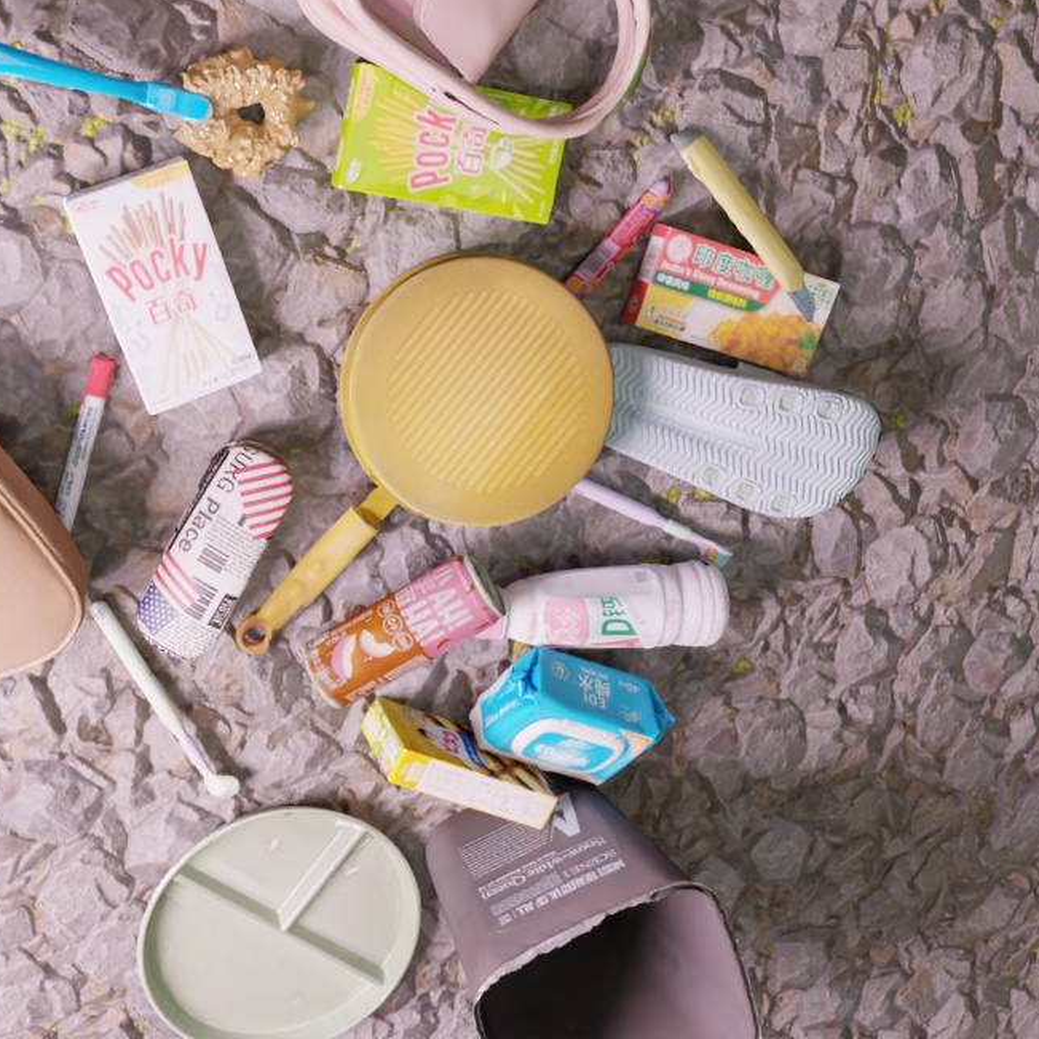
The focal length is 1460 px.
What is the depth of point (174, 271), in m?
0.975
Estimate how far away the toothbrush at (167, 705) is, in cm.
108.7
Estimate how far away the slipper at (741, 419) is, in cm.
111.3
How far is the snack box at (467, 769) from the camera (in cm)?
113.3
